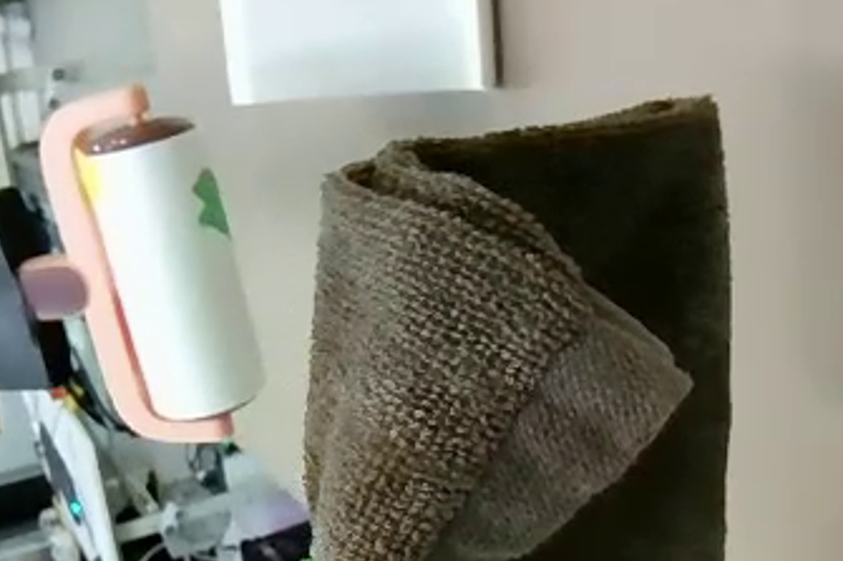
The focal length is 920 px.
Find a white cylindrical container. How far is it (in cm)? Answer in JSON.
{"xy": [144, 172], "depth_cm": 31.2}
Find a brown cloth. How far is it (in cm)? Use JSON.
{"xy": [519, 416], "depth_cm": 11.1}
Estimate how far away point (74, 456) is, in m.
2.314
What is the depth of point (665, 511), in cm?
15.2
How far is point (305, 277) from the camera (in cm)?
59.8
